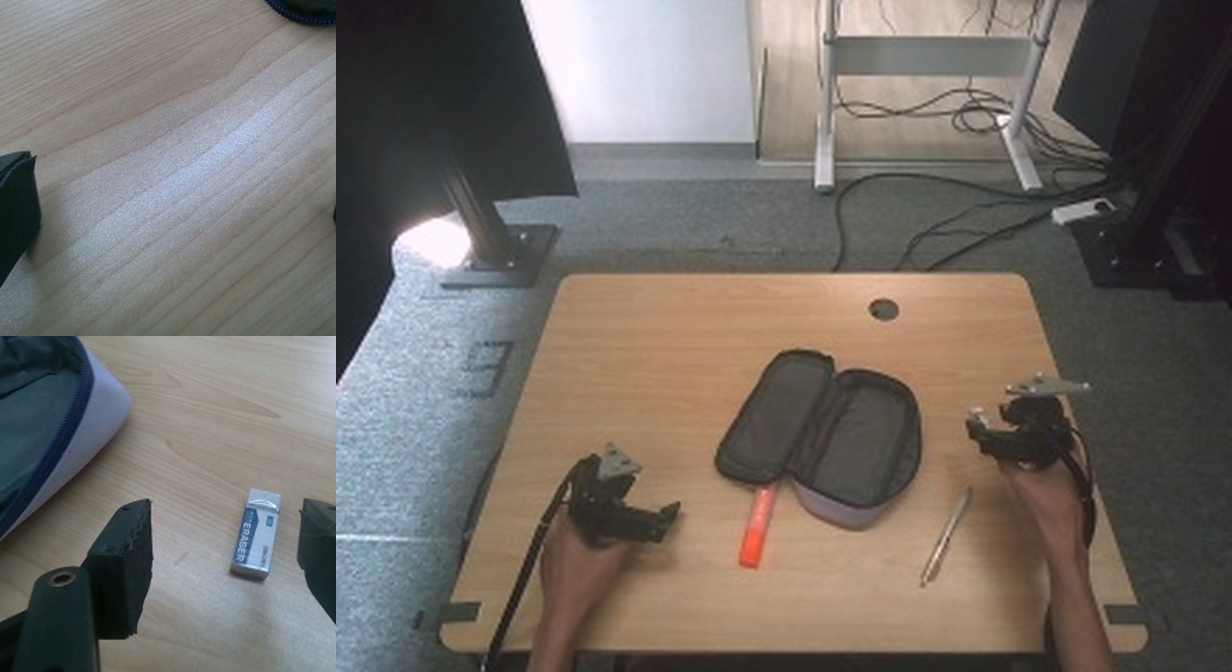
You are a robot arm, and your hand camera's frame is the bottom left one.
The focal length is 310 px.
Question: Can you estimate how long the small white eraser at [257, 532] is?
Answer: 4.5 centimetres

Question: Edge to edge, how wide is the small white eraser at [257, 532]?
Answer: 1.7 centimetres

Question: For this image, determine the depth of the small white eraser at [257, 532].
Answer: 14.7 centimetres

